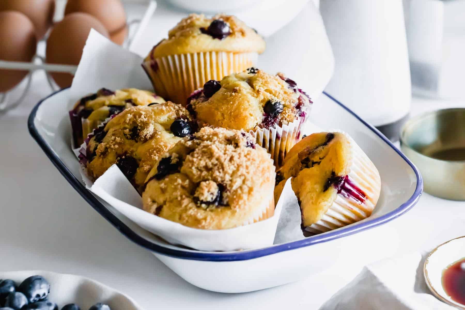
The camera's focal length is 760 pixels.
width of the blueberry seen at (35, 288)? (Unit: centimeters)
I'd say 1.5 centimeters.

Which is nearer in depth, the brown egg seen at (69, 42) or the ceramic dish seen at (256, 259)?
The closer one is the ceramic dish.

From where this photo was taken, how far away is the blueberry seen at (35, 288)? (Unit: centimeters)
I'd estimate 36.4 centimeters.

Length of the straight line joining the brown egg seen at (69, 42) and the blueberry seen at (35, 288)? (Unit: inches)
They're about 11.2 inches apart.

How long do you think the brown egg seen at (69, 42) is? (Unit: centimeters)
I'd put the brown egg seen at (69, 42) at 5.7 centimeters.

